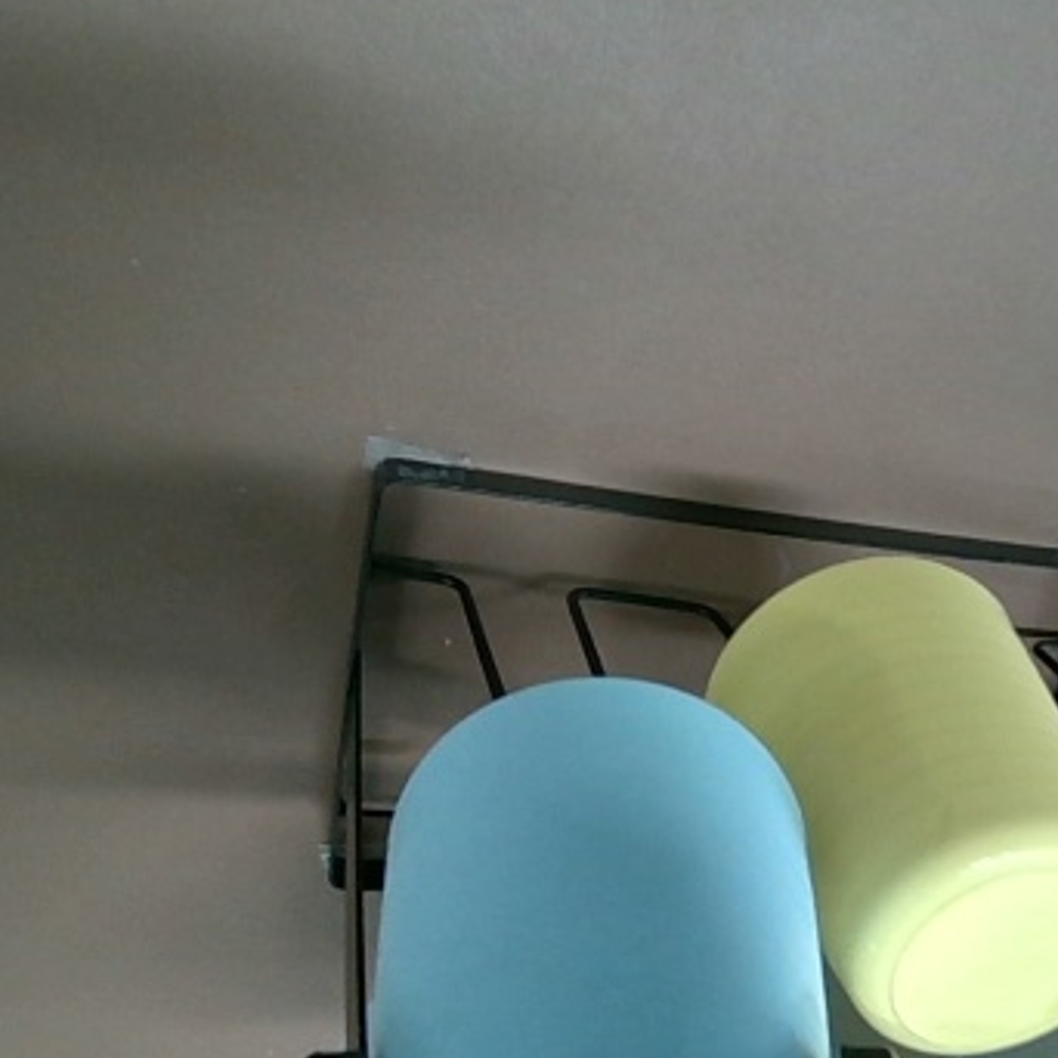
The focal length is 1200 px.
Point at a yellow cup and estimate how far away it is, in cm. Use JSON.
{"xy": [982, 895], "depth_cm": 20.4}
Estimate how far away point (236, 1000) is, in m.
0.382
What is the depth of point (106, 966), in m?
0.364
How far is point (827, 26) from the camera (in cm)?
28.9
